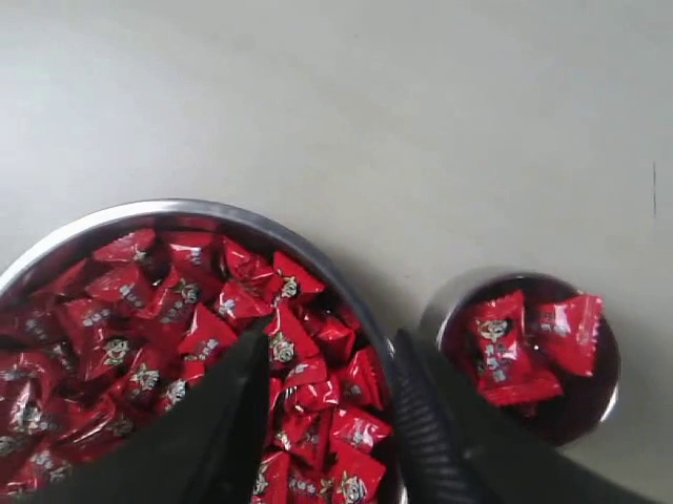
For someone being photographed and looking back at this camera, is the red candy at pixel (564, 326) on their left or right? Left.
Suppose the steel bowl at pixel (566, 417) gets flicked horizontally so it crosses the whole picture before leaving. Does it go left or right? Left.
